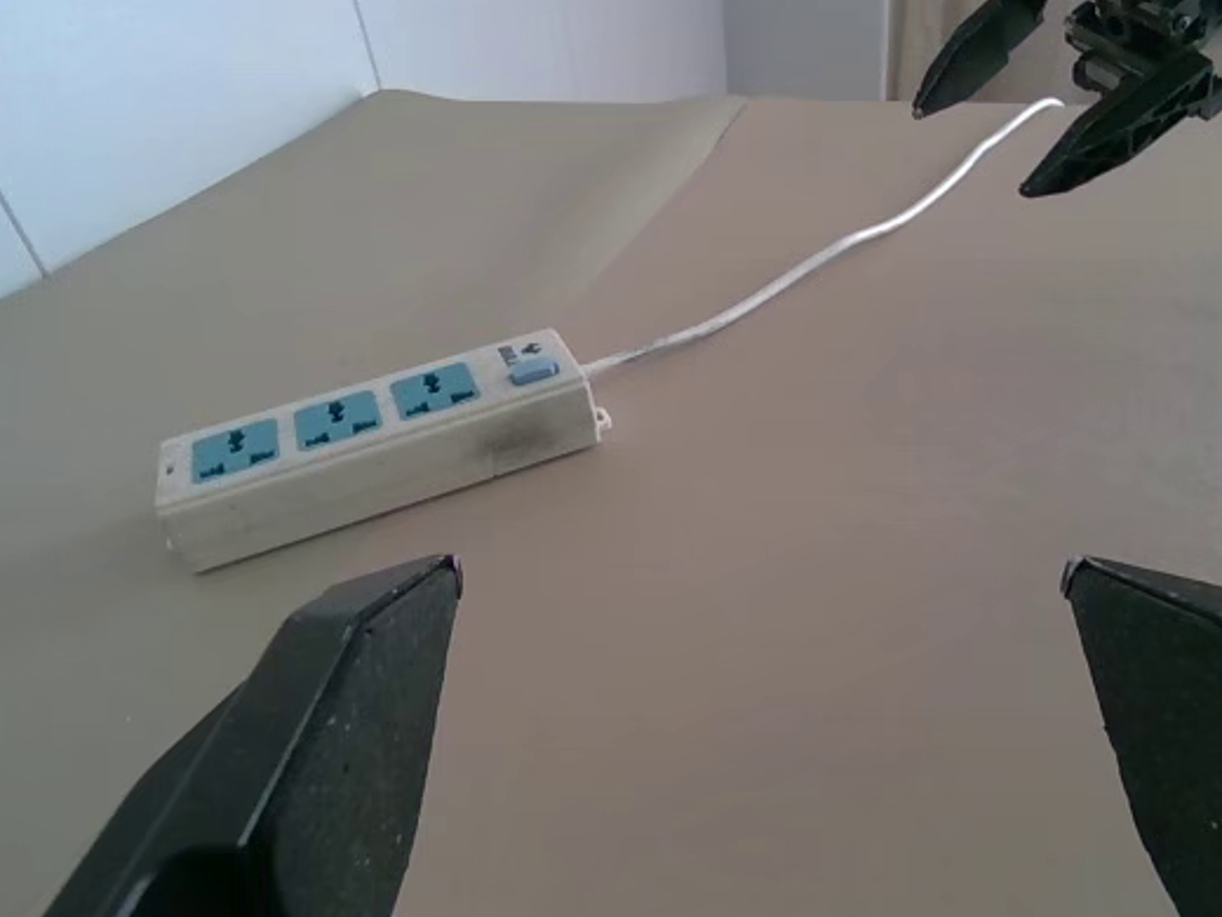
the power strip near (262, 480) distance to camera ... 13.9in
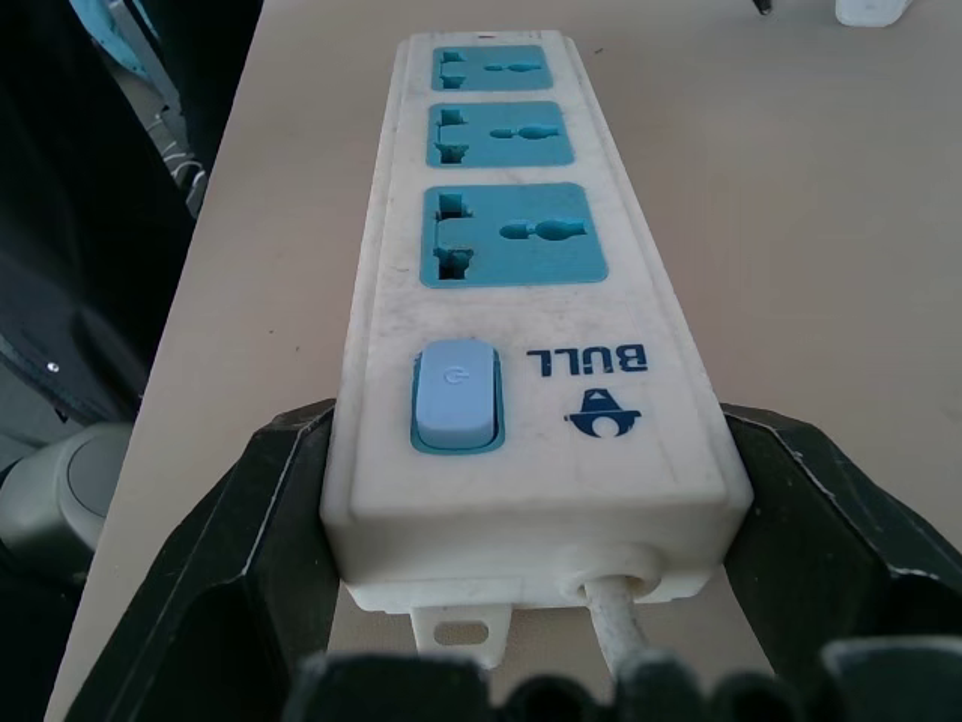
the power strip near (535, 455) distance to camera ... 3.0in
